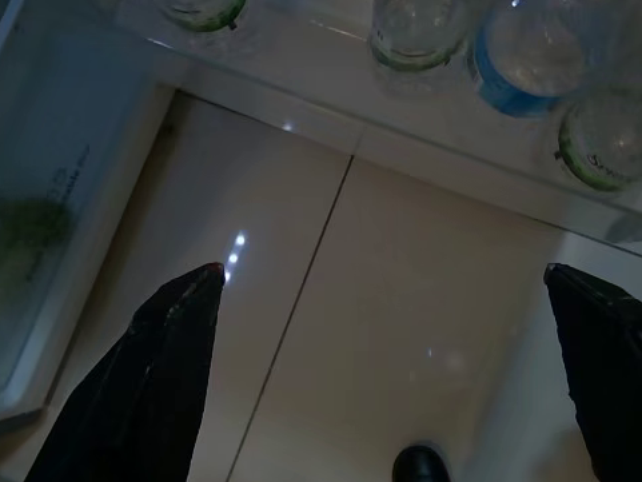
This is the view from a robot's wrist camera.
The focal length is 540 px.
Of the spot at column 208, row 35 and the spot at column 363, row 481, the one farther from the camera is the spot at column 363, row 481.
The spot at column 208, row 35 lies at a distance from the spot at column 307, row 325 of about 38 cm.
In terms of distance to the camera, between the spot at column 354, row 215 and the spot at column 184, row 278 the larger belongs to the spot at column 354, row 215.
Comparing how far the spot at column 307, row 325 and the spot at column 58, row 438 are from the camera, the nearer is the spot at column 58, row 438.
Measured from the camera, the spot at column 443, row 457 is 64 cm away.
